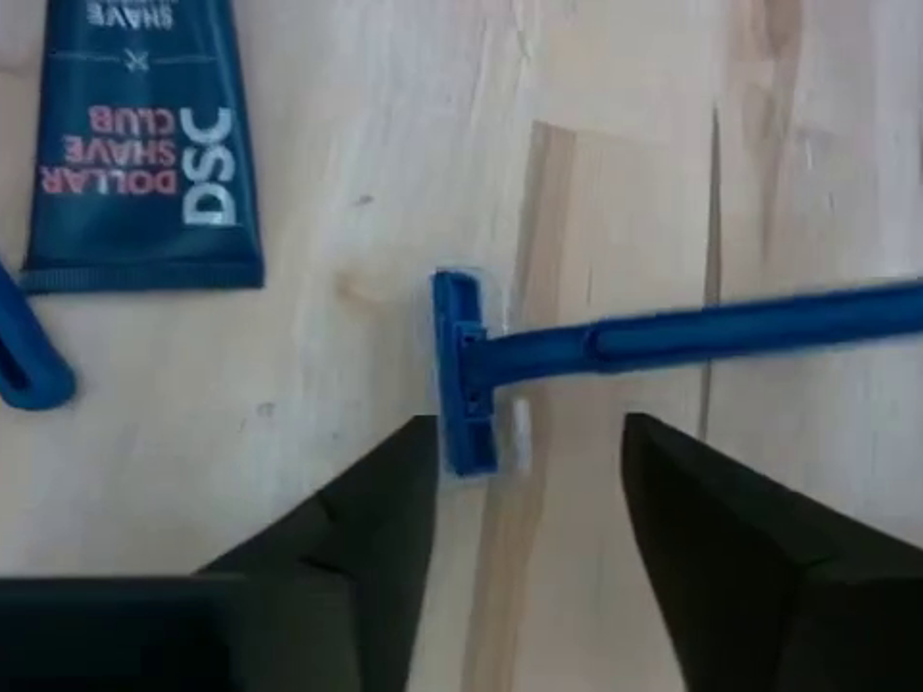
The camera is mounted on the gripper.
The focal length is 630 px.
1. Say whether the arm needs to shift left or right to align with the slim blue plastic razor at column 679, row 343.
right
